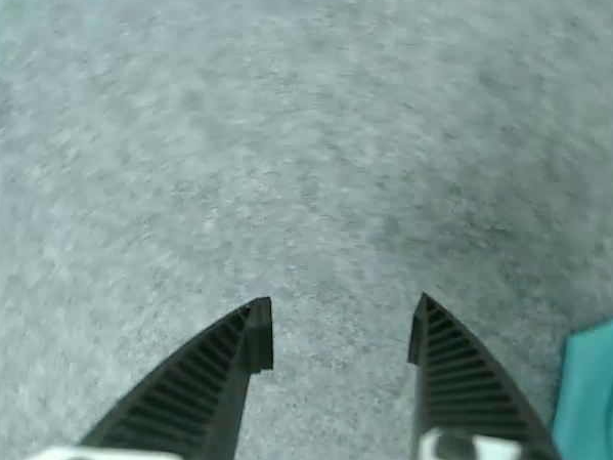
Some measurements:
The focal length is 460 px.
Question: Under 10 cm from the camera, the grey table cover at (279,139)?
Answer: no

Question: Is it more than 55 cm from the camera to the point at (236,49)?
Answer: no

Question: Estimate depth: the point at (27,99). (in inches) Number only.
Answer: 10.2

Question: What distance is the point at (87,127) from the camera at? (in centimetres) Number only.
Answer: 26.0

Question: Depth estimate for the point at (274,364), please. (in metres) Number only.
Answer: 0.256

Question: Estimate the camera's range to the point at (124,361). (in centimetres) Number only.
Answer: 25.8

